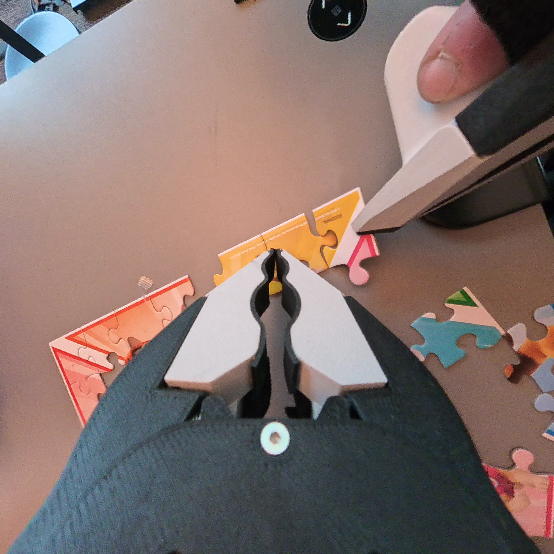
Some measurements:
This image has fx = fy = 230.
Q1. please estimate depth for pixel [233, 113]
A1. about 0.156 m

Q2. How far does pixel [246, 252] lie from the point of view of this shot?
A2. about 0.158 m

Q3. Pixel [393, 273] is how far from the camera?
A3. about 0.144 m

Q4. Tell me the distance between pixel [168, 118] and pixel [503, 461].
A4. about 0.307 m

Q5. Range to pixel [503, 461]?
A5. about 0.139 m

